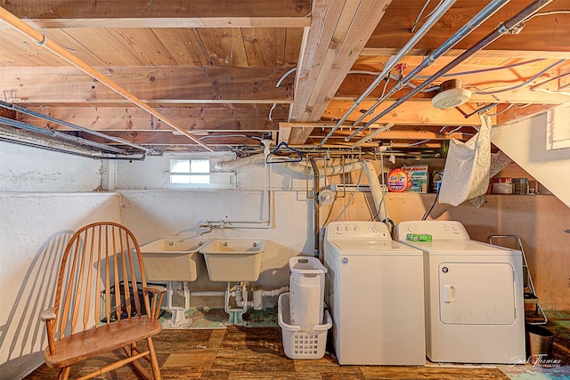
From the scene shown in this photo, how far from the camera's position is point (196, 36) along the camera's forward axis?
3.75 feet

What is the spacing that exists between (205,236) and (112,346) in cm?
147

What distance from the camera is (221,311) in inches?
114

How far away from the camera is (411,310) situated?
203 centimetres

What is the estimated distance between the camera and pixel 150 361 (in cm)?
185

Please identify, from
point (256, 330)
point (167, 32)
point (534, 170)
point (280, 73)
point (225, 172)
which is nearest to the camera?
point (167, 32)

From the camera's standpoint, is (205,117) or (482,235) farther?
(482,235)

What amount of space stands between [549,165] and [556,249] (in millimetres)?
1557

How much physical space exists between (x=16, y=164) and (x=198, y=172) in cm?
160

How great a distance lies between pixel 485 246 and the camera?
223 cm

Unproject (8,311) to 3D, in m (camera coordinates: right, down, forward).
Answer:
(-1.90, 0.84, 1.79)

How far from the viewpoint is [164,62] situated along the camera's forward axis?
4.58ft

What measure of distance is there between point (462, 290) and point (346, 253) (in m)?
0.95

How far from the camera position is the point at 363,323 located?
2.04 metres

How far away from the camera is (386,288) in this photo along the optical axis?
204 cm

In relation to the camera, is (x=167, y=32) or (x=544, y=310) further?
(x=544, y=310)

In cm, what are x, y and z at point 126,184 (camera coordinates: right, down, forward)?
(-195, -7, 320)

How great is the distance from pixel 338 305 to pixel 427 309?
0.72m

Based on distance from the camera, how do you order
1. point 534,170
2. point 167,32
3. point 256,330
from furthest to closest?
1. point 256,330
2. point 534,170
3. point 167,32

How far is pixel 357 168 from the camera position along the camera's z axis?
117 inches

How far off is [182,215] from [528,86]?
3.13m

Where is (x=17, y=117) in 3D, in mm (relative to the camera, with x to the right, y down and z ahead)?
(-2057, -554, 2010)

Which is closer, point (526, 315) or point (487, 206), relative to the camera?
point (526, 315)
